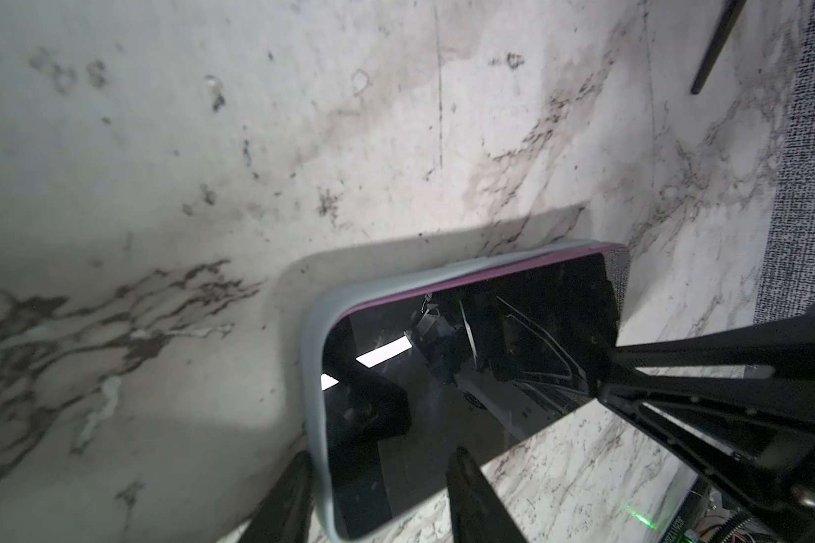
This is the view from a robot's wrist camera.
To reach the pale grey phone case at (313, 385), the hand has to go left.
